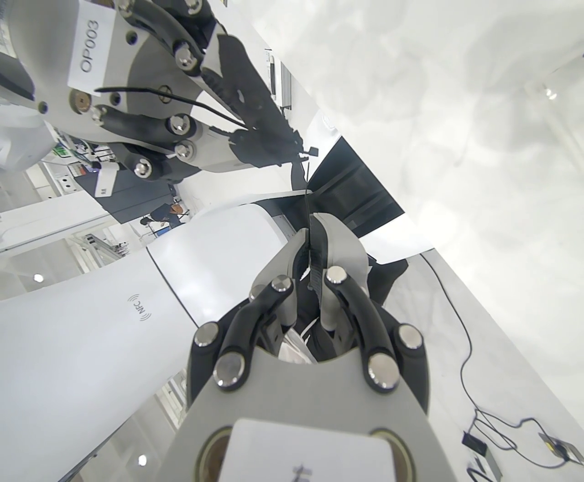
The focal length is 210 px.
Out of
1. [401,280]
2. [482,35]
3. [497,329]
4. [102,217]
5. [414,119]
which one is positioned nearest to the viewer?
[482,35]

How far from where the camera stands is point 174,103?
11.0 cm

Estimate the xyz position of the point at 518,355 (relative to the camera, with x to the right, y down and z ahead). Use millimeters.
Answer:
(906, 566, 884)

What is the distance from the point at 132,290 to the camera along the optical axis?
11.14 inches

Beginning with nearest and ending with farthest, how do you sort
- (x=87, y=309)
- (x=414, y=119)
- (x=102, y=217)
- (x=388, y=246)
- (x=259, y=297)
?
(x=259, y=297)
(x=414, y=119)
(x=87, y=309)
(x=388, y=246)
(x=102, y=217)

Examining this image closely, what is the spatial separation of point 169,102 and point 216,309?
0.29 m

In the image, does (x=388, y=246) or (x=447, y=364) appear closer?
(x=388, y=246)

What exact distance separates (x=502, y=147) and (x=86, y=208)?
22.299ft

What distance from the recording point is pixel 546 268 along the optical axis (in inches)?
7.02

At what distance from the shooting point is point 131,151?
0.10 metres

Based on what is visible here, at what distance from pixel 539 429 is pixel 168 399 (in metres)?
5.89

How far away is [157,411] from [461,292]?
6046mm

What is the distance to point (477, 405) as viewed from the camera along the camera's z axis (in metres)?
1.18

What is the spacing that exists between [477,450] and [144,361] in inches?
81.62

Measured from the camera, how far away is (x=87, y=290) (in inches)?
10.70

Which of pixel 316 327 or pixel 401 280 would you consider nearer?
pixel 316 327

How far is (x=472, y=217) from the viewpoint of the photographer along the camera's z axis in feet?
0.66

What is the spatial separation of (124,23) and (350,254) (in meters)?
0.14

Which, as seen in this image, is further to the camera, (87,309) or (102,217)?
(102,217)

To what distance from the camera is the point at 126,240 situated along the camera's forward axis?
18.275ft

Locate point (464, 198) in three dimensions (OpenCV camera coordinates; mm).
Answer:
(152, -26, 200)

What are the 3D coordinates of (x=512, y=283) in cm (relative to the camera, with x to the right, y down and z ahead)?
(20.2, 5.8, 20.3)

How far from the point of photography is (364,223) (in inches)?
27.81
